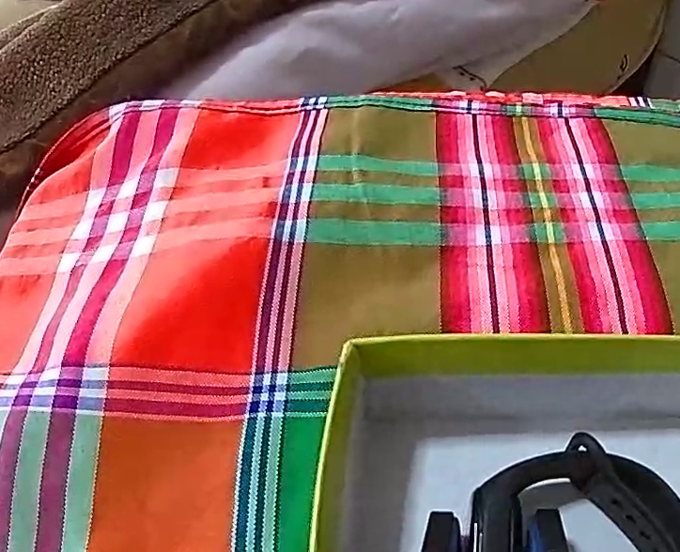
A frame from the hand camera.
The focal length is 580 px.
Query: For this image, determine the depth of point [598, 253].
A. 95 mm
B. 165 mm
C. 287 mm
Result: B
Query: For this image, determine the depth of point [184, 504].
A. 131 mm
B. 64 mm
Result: A
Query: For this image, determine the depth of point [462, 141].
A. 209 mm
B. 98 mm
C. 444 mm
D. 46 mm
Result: A
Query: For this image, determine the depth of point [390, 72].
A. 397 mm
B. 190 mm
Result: A
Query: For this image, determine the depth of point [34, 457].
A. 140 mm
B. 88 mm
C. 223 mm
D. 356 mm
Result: A
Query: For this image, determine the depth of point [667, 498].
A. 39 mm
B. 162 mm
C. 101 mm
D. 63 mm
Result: C
